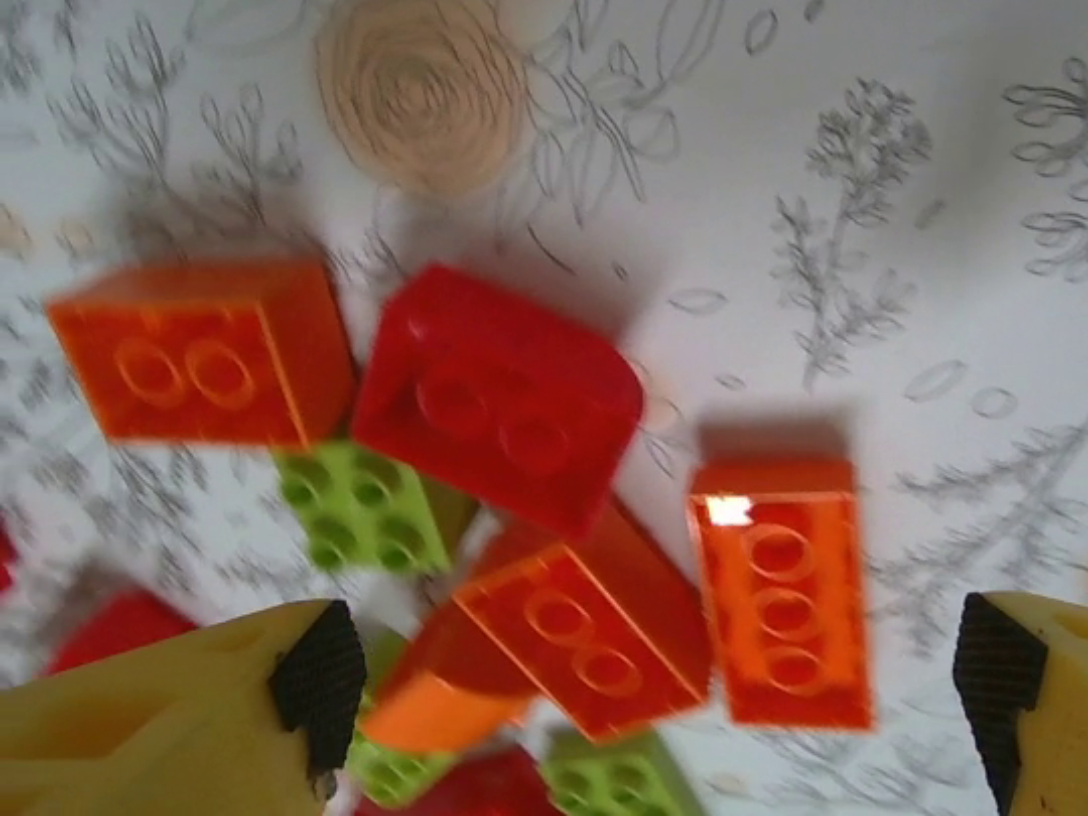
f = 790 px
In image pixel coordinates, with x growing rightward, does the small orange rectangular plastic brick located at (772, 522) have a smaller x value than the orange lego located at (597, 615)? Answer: No
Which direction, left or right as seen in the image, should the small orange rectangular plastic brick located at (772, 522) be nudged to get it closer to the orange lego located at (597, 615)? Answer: Left
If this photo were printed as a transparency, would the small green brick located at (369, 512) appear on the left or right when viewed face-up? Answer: Left
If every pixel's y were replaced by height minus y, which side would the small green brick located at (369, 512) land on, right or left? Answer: Left
